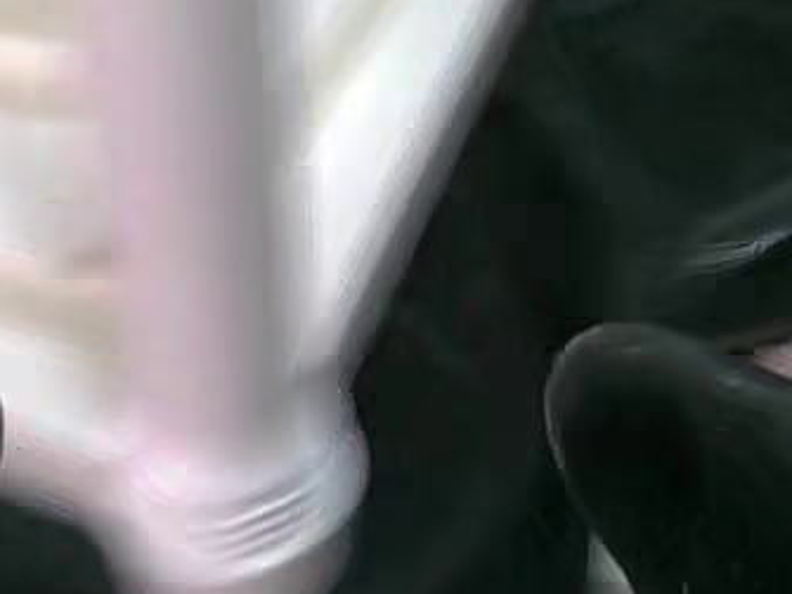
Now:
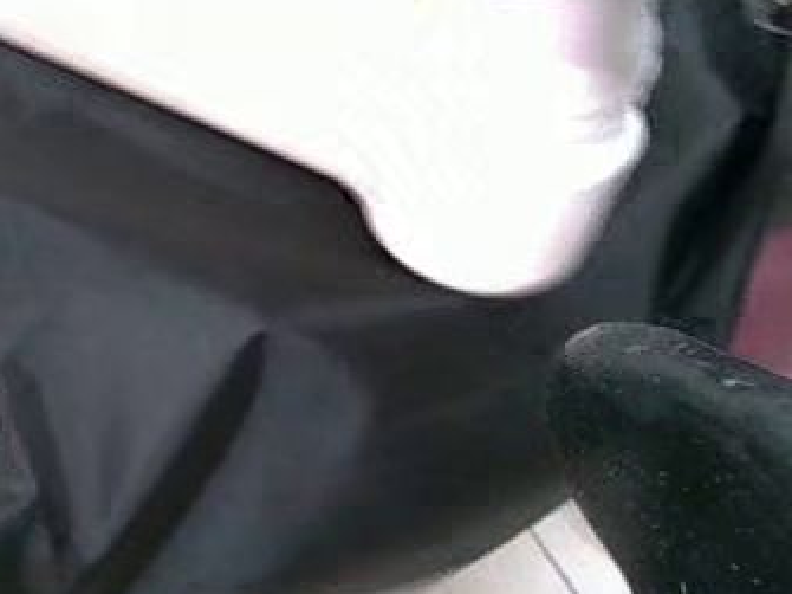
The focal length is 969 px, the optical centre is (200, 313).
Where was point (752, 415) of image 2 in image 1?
on the gripper
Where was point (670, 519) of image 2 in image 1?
on the gripper
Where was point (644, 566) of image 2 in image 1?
on the gripper
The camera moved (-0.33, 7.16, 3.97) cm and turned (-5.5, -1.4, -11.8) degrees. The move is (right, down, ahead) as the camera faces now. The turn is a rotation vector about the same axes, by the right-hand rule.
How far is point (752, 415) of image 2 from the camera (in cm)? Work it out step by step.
In image 1: it moves with the camera, so can't triangulate
Depth by eye ≈ 7.1 cm
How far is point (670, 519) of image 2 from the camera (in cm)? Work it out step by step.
In image 1: it moves with the camera, so can't triangulate
Depth by eye ≈ 8.0 cm
